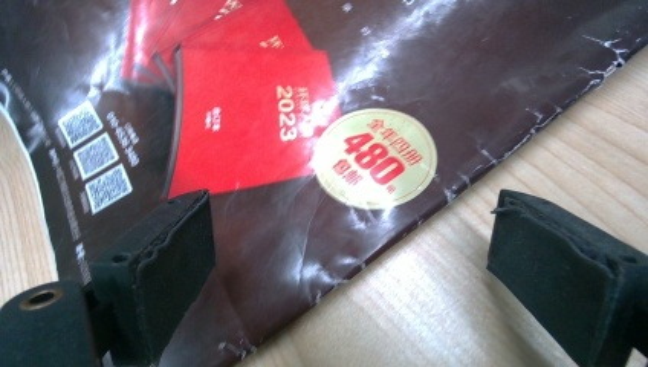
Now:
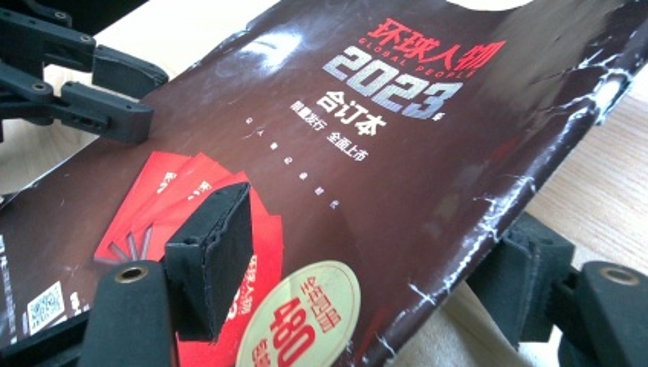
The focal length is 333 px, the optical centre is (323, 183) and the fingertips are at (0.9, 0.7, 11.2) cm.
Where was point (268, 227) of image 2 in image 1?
[313, 60]
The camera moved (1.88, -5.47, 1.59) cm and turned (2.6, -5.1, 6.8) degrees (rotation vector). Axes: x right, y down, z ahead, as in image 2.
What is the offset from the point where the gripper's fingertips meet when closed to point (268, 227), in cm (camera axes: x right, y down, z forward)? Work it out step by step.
Same point in image 1: (313, 60)
Lens distortion: small
With the camera's turn undone = (313, 60) rotated by (-2.6, 5.1, -6.8) degrees = (329, 77)
Shift in y = 77 - 227 = -150 px
Pixels from centre = 77 - 183 = -106 px
Depth = (focal length × move down - pixels from centre × move ahead) / shift = (333 × (-5.47) - (-106) × 1.59) / (-150) = (-1821.51 - (-168.54)) / (-150) = -1652.97 / (-150) = 11.0 cm
Right of the camera = (x - centre x) × depth / focal length = (268 - 323) × 11.0 / 333 = -1.8 cm
Down from the camera = (y - centre y) × depth / focal length = (227 - 183) × 11.0 / 333 = 1.5 cm
Offset = (right, down, depth) - fingertips = (-1.8, 1.5, 11.0) - (0.9, 0.7, 11.2) = (-2.7, 0.8, -0.2) cm
Between the fingers? maybe
